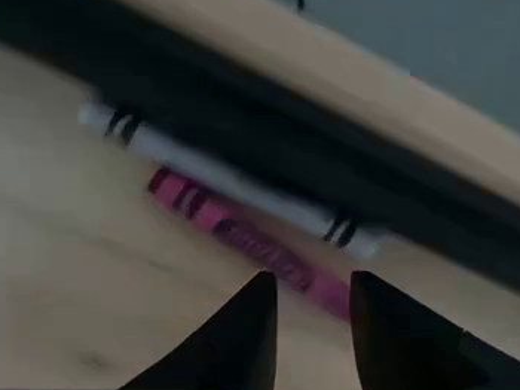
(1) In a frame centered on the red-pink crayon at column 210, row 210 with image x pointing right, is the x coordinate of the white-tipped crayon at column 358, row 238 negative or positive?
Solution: Positive
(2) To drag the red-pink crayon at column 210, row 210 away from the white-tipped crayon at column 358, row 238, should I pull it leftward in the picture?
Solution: Yes
